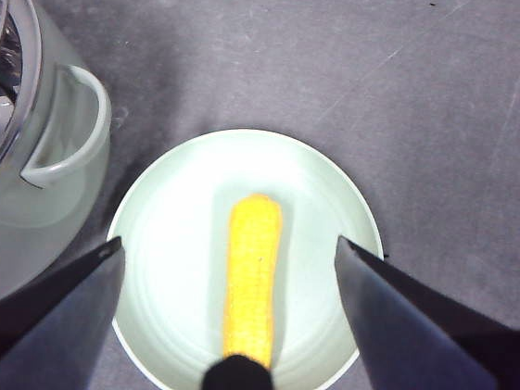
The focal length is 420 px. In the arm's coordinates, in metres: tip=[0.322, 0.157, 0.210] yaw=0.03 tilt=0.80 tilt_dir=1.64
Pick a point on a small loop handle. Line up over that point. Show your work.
Small loop handle: pixel (67, 126)
Where the gripper would land: (235, 303)
Error right in the image ≈ -0.100 m
Error up in the image ≈ 0.092 m
Image right, in the arm's axes = (cos(yaw), sin(yaw)) = (cos(0.03), sin(0.03)) = (1.000, 0.030)
Image up, in the arm's axes = (-sin(yaw), cos(yaw)) = (-0.030, 1.000)
Move = error right * image right + error up * image up = -0.100 * (1.000, 0.030) + 0.092 * (-0.030, 1.000) = (-0.103, 0.089) m
New position = tip + move = (0.322, 0.157) + (-0.103, 0.089) = (0.219, 0.246) m
Length of the move = sqrt((-0.103)^2 + 0.089^2) = 0.136 m
Lined up before moving (within 0.02 m)? 0.136 >= 0.02, so no
